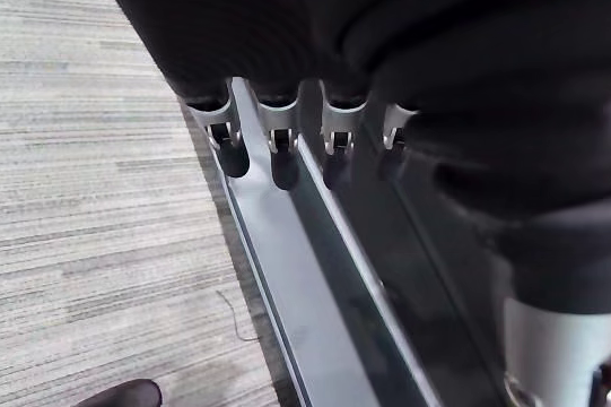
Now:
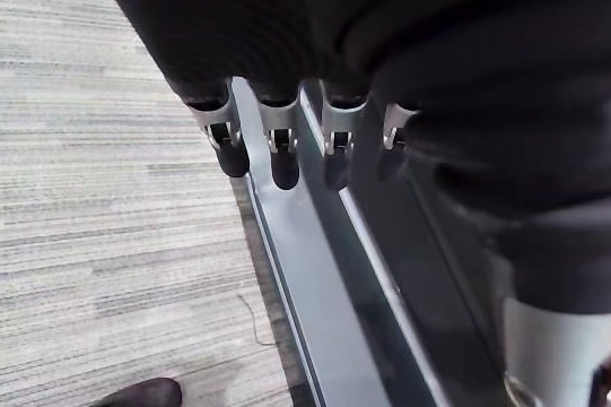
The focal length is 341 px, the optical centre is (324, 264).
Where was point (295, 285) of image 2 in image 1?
[273, 277]
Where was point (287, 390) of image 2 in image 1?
[271, 385]
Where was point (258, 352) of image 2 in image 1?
[239, 348]
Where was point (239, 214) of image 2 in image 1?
[215, 209]
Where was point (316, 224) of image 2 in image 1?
[293, 215]
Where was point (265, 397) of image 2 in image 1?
[249, 393]
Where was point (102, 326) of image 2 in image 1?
[74, 329]
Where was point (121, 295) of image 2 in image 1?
[94, 297]
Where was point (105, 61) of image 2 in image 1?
[68, 57]
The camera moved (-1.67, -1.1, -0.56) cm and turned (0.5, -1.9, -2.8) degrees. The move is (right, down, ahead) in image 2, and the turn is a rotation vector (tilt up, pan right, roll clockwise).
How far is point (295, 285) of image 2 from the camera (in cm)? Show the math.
Same point in image 1: (273, 277)
Lens distortion: small
Without the rotation = (273, 277) rotated by (-0.5, 1.9, 2.8) degrees = (284, 278)
Parallax in x = 284 − 295 = -11 px
Pixels from centre = 284 − 324 = -40 px
Depth = (focal length × move right − pixels from centre × move ahead) ÷ parallax = (341 × (-1.67) − (-40) × (-0.56)) ÷ (-11) = (-569.47 − 22.4) ÷ (-11) = -591.87 ÷ (-11) = 53.8 cm
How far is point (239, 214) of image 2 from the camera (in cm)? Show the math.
Same point in image 1: (215, 209)
Lens distortion: small
Without the rotation = (215, 209) rotated by (-0.5, 1.9, 2.8) degrees = (230, 208)
Parallax in x = 230 − 239 = -9 px, too small to triangulate
Depth by eye ≈ 70.5 cm
